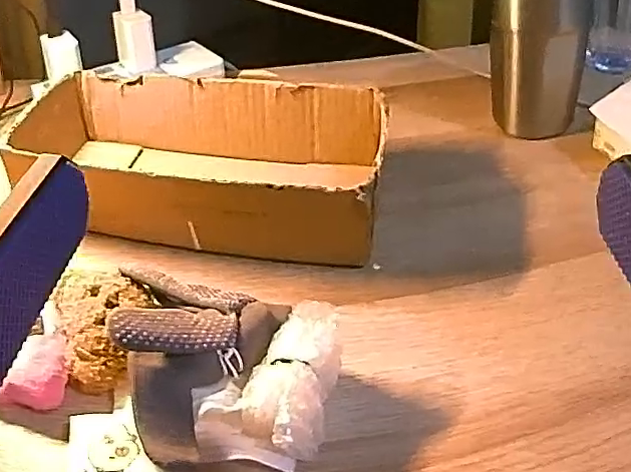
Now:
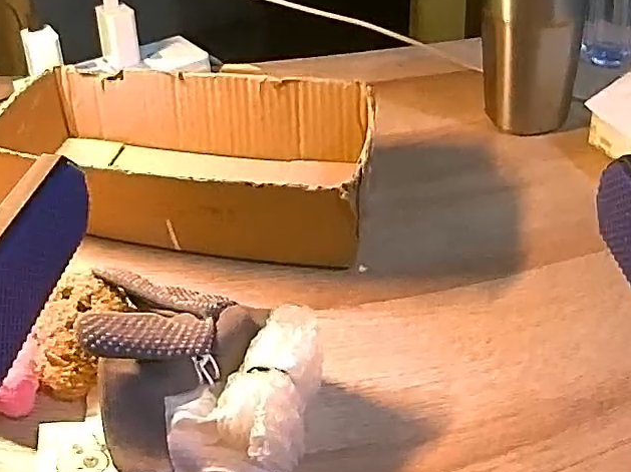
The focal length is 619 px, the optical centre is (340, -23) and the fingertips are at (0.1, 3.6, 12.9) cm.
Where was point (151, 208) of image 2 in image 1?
[173, 210]
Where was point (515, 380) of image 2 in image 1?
[522, 373]
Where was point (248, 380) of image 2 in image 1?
[272, 371]
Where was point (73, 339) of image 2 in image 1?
[103, 334]
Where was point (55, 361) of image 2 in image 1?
[85, 356]
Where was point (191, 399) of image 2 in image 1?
[217, 390]
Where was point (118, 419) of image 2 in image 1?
[149, 410]
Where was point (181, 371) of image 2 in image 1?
[207, 364]
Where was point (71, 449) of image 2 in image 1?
[102, 439]
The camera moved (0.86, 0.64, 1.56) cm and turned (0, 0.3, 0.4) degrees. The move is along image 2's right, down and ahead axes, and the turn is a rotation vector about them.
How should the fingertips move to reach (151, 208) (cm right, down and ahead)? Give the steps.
Match in image 1: (173, 210)
Lens distortion: too large to triangulate
Estimated depth ≈ 34.0 cm
Right of the camera ≈ -11.3 cm
Down from the camera ≈ 13.9 cm
Offset = (right, down, depth) − fingertips = (-11.3, 13.9, 34.0) − (0.1, 3.6, 12.9) = (-11.4, 10.3, 21.1) cm
Between the fingers? no
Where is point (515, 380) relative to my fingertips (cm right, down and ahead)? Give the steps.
Match in image 1: (522, 373)
Lens distortion: too large to triangulate
Estimated depth ≈ 25.0 cm
Right of the camera ≈ 8.6 cm
Down from the camera ≈ 20.0 cm
Offset = (right, down, depth) − fingertips = (8.6, 20.0, 25.0) − (0.1, 3.6, 12.9) = (8.5, 16.4, 12.1) cm
Between the fingers? no
